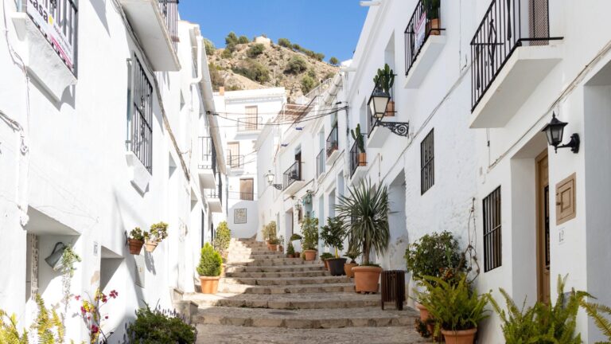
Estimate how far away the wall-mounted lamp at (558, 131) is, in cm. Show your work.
Opposite edges: (547, 123), (576, 153)
True size: about 32.1 cm
Size in the image = sqrt((576 - 547)^2 + (153 - 123)^2) = 42 px
Focal length: about 760 px
Depth = focal length * true size / size in the image = 760 * 32.1 / 42 = 580.9 cm
